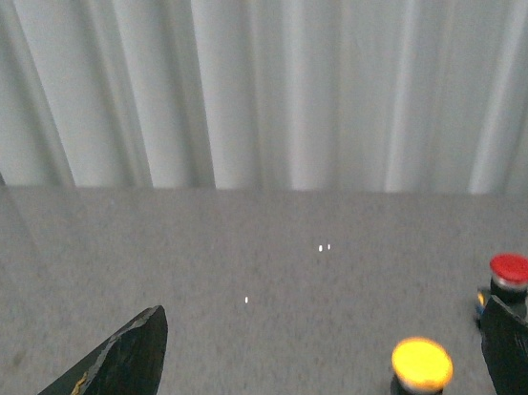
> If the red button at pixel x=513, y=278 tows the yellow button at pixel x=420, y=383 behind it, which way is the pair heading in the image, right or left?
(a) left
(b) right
b
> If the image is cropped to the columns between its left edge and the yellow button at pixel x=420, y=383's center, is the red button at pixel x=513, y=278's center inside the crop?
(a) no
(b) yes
a
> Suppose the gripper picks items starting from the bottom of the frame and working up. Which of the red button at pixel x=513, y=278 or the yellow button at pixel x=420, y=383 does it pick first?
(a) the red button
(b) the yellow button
b
